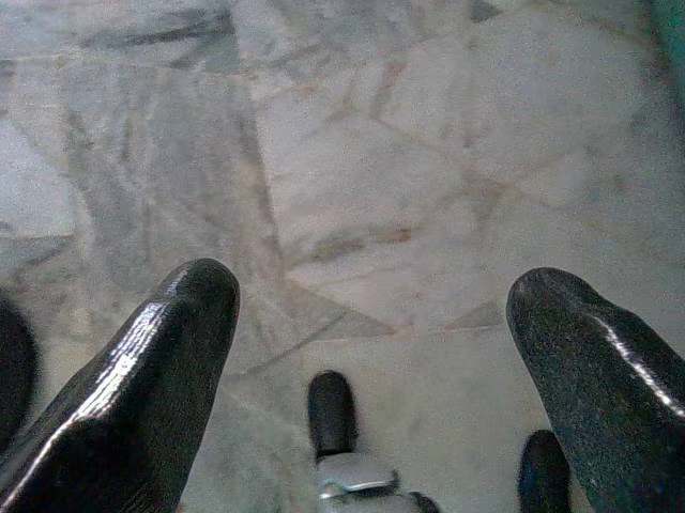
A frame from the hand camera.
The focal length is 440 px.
### Which is nearer to us in this shot, point x=408, y=247 or point x=563, y=397? Reply in plain English.
Point x=563, y=397.

### Give me the depth of point x=23, y=212. [m] Reply in plain English.
That's 0.699 metres.

### Of point x=31, y=254 and point x=651, y=28, is the latter farther from the camera?
yes

### How far from the camera would you say point x=611, y=321 is (m)? Reply in plain English.
Somewhere near 0.072 metres.

### What's the distance to point x=221, y=295 from the camera position (m)? Reply in plain English.
Roughly 0.092 metres.

